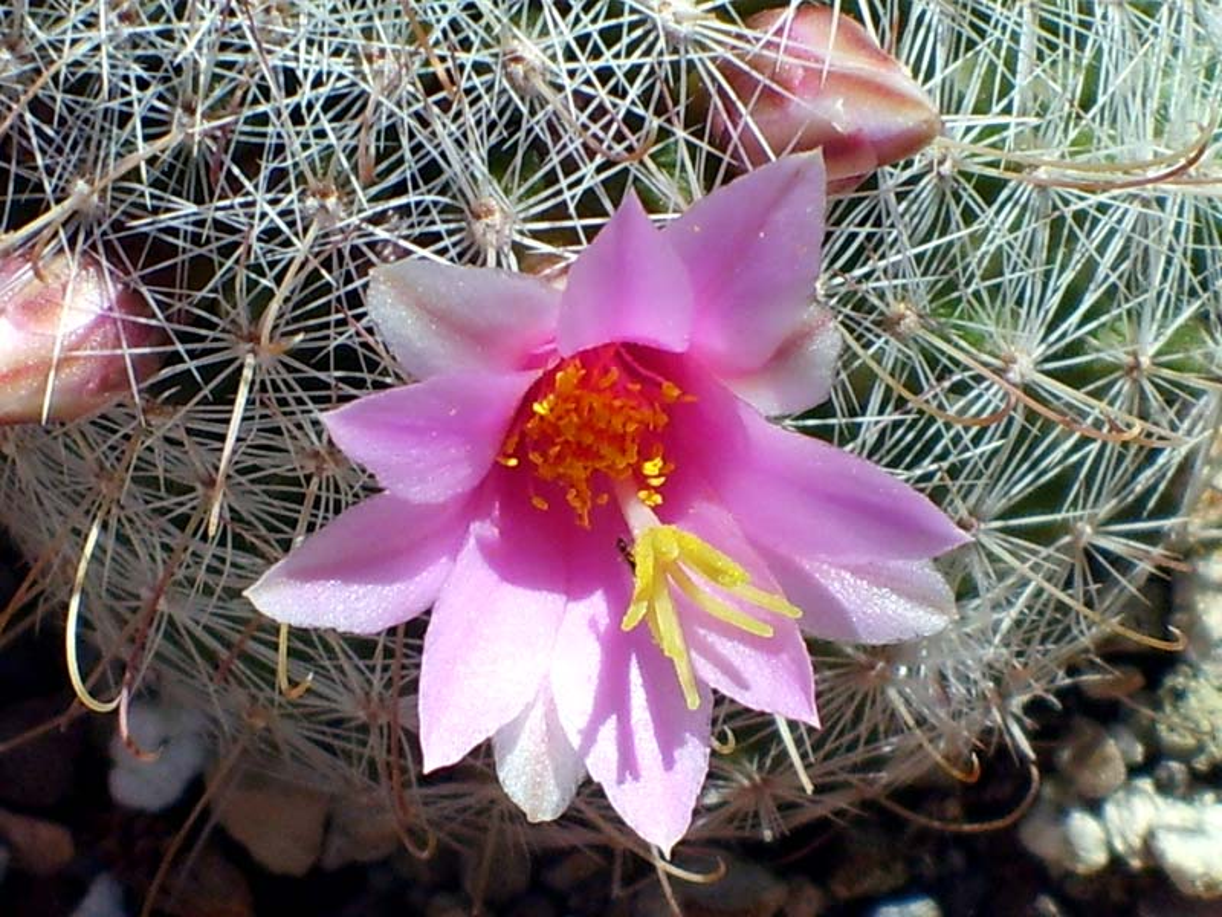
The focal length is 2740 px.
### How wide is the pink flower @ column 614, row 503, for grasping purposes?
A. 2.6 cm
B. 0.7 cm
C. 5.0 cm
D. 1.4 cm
A

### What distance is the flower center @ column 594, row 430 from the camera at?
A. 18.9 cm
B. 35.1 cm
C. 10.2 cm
C

